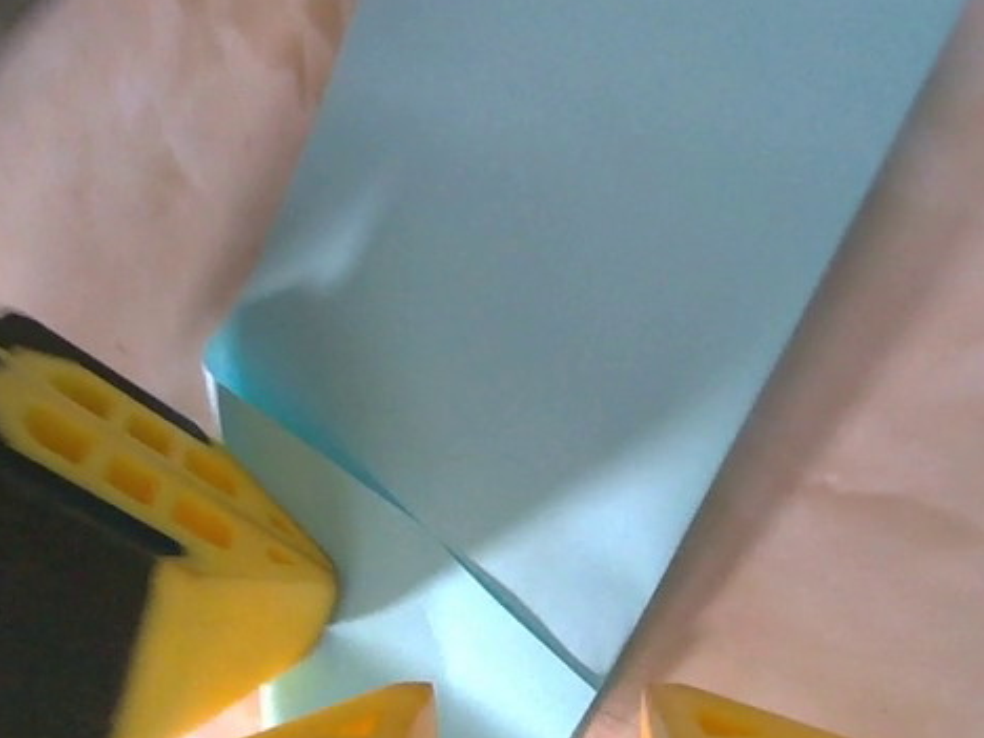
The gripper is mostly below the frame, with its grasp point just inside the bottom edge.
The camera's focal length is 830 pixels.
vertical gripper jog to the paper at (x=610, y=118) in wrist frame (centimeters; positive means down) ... -6
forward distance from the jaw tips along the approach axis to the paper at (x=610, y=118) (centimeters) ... 6
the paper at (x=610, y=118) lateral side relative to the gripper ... right
